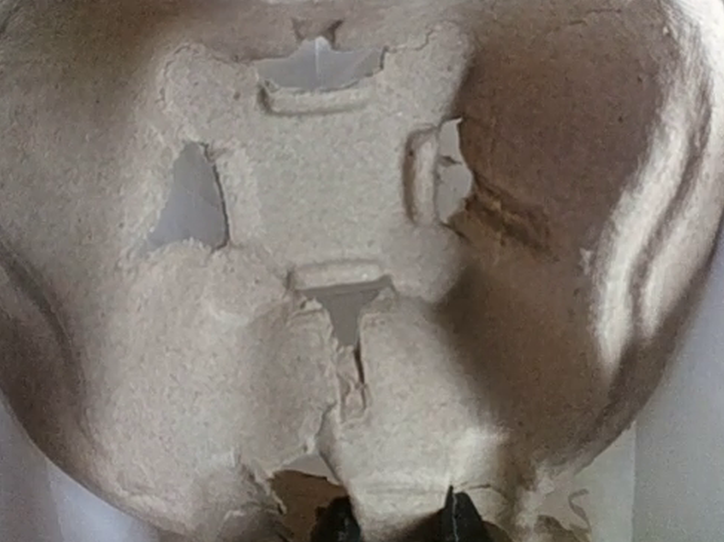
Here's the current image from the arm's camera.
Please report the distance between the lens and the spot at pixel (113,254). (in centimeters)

about 8.0 centimeters

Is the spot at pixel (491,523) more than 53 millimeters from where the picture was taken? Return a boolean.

true

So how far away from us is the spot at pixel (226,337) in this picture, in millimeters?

about 96 millimeters

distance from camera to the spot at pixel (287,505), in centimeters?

about 8.7 centimeters

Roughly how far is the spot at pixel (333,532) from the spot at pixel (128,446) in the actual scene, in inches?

about 1.5 inches

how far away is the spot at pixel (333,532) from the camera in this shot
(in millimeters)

about 77 millimeters

